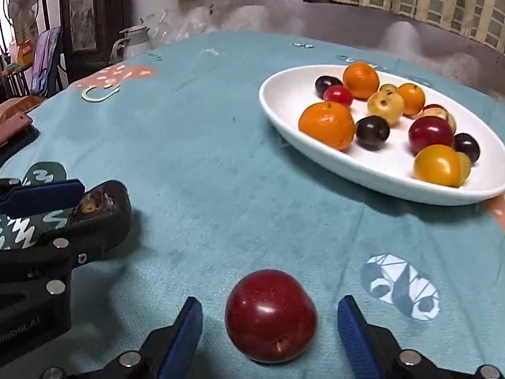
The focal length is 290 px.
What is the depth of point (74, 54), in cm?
119.3
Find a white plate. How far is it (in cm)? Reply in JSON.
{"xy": [287, 93], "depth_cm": 27.9}
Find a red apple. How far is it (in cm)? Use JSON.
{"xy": [271, 315], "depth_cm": 10.5}
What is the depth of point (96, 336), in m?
0.120
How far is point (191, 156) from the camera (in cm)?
22.2
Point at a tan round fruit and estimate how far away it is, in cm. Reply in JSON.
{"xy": [385, 104], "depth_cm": 24.9}
